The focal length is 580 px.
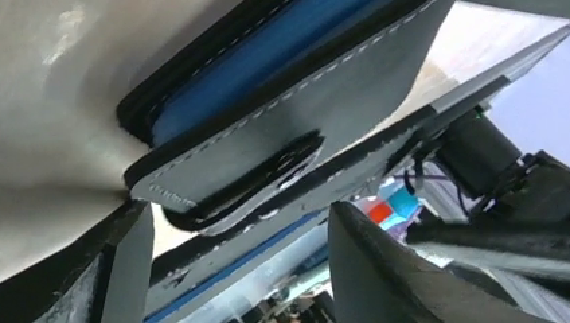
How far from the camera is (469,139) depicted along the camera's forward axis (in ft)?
1.72

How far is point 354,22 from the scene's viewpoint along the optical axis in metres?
0.10

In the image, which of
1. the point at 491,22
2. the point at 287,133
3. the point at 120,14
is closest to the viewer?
the point at 120,14

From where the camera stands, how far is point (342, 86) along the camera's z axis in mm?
113

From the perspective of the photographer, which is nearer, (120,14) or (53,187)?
(120,14)

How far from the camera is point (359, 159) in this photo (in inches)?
14.63

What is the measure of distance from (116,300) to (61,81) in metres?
0.04

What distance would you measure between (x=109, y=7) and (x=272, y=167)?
0.07m

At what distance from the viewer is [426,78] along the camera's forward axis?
299mm

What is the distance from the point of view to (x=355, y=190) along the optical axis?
18.69 inches

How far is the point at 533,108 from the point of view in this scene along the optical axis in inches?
32.05

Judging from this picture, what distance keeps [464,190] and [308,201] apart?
22.3cm

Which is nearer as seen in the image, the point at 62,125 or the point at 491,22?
the point at 62,125

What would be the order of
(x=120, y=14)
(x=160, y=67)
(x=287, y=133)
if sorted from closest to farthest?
(x=120, y=14)
(x=160, y=67)
(x=287, y=133)

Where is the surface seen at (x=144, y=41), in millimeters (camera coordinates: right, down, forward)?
(-22, -18, 87)

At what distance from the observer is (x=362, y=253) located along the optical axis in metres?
0.11

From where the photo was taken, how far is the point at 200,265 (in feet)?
0.97

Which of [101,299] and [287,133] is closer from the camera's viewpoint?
[101,299]

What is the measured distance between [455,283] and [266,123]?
4.1cm

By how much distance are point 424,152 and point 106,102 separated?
0.45 m

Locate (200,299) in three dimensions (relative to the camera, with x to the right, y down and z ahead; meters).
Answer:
(-0.054, 0.087, 0.366)

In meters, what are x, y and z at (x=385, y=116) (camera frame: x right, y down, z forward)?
(0.028, -0.013, 0.170)

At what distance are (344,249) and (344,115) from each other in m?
0.03
